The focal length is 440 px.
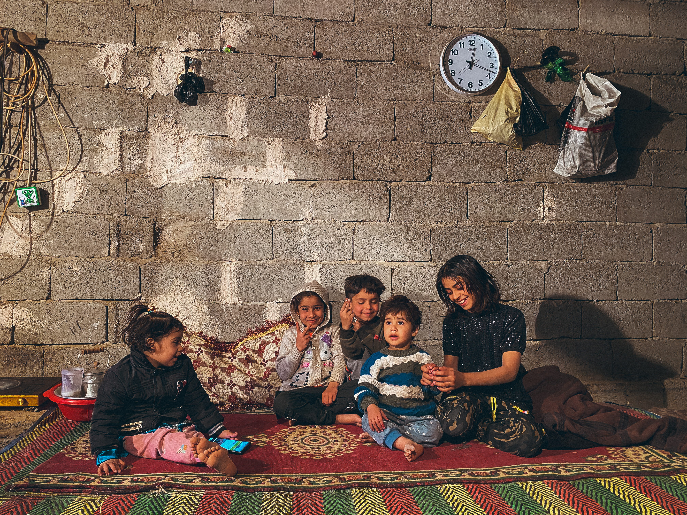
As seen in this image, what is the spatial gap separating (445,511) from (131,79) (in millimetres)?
3588

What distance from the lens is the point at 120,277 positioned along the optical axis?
3424mm

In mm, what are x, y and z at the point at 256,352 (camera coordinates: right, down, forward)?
(-650, 711, 3273)

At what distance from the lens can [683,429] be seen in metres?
2.44

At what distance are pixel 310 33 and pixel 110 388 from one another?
2947 mm

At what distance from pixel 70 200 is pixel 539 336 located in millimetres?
3949

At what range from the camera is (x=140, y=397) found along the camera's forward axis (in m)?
2.32

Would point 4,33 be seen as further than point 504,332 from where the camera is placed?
Yes

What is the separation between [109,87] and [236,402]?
2.62 metres

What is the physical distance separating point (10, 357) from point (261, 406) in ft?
6.50

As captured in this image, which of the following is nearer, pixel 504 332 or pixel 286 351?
pixel 504 332

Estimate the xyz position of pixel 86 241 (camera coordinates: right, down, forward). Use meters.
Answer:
(-2.00, -0.12, 3.40)

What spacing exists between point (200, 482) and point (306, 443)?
67 cm

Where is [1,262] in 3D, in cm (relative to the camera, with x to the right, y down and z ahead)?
(-262, 3, 334)

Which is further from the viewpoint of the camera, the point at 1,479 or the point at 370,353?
the point at 370,353

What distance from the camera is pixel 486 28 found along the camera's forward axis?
143 inches

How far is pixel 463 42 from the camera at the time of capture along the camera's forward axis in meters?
3.58

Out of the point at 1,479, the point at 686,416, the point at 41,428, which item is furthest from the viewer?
the point at 686,416

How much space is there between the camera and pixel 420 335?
3.62 metres

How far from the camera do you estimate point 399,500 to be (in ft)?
6.25

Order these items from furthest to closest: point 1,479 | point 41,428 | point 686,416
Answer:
point 686,416, point 41,428, point 1,479

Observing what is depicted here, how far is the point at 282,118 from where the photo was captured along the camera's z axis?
3.52 m

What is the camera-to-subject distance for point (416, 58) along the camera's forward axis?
3602 millimetres
